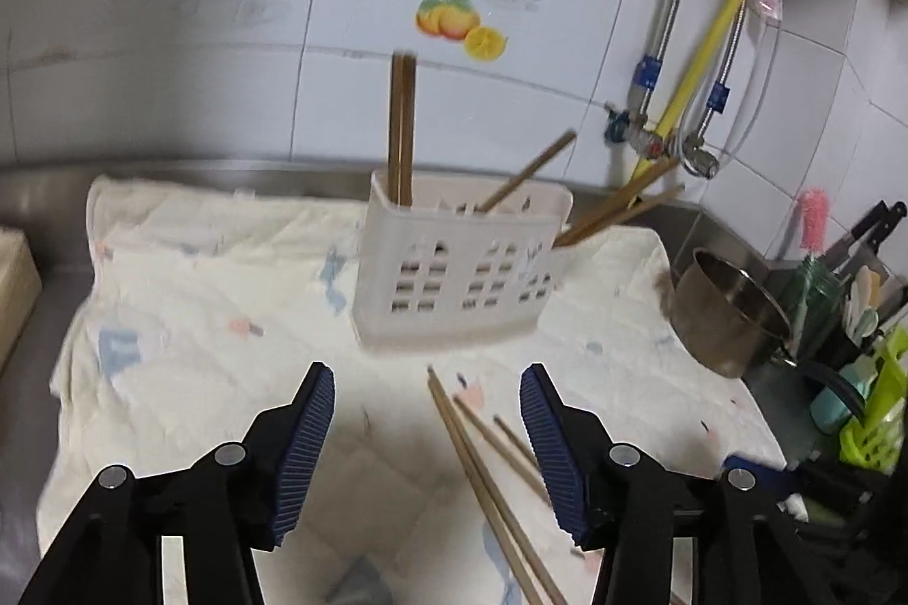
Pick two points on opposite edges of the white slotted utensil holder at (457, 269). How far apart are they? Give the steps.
Actual size: about 15.4 cm
Edges: (457, 344), (469, 174)
Apparent size = sqrt((469 - 457)^2 + (344 - 174)^2) = 170 px
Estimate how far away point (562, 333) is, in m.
0.44
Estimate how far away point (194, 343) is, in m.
0.31
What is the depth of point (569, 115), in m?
0.46
